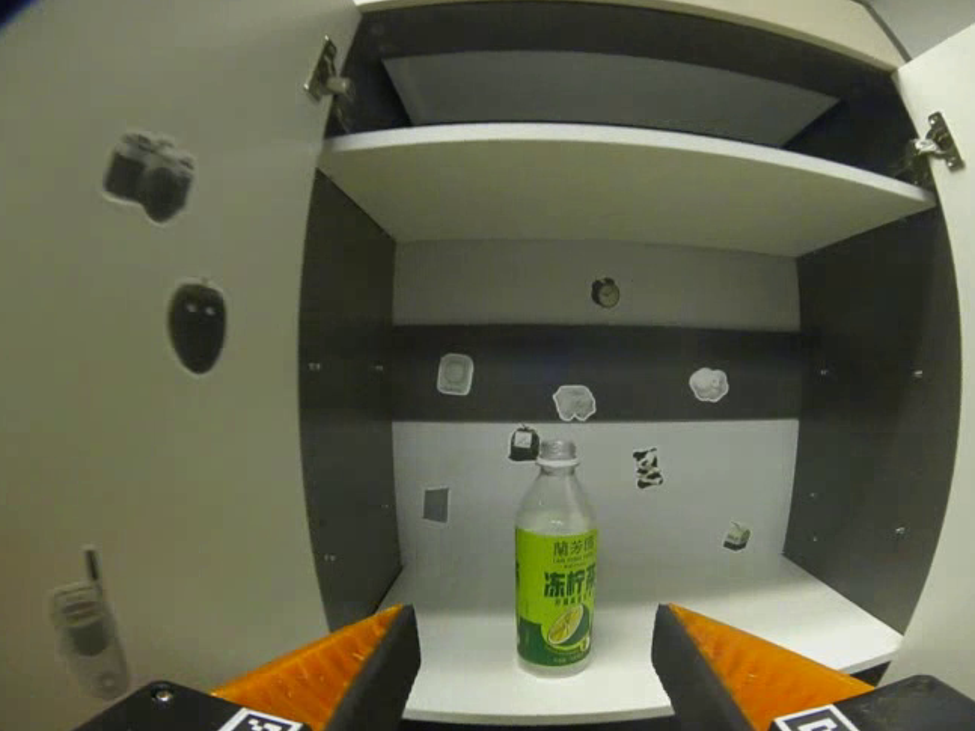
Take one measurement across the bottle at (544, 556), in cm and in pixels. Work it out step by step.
Actual span ≈ 5.7 cm
Edge pixels: (516, 556), (597, 556)
Span in the image = 597 - 516 = 81 px
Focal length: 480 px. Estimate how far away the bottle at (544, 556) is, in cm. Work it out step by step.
Depth = focal length × actual span / span in the image = 480 × 5.7 / 81 = 33.8 cm
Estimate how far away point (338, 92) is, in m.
0.234
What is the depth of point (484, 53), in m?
0.334
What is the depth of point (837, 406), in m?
0.454
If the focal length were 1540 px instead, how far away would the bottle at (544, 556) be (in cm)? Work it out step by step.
Depth = focal length × actual span / span in the image = 1540 × 5.7 / 81 = 108.4 cm
